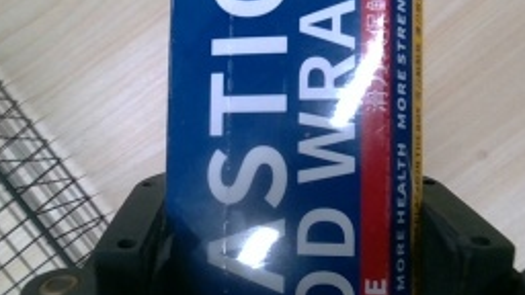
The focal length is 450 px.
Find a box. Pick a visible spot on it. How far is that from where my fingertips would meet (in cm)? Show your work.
Where the fingertips would meet: at (280, 205), depth ≈ 11.4 cm
Box: at (298, 44), depth ≈ 7.8 cm
Forward = object depth − fingertip depth = 7.8 − 11.4 = -3.6 cm
Right of the fingertips ≈ 0.0 cm
Down from the fingertips ≈ -3.1 cm
Total distance = √(forward² + right² + down²) = √((-3.6)² + 0.0² + (-3.1)²) = 4.8 cm
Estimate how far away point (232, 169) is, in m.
0.080
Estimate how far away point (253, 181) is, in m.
0.079
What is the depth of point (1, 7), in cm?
24.2
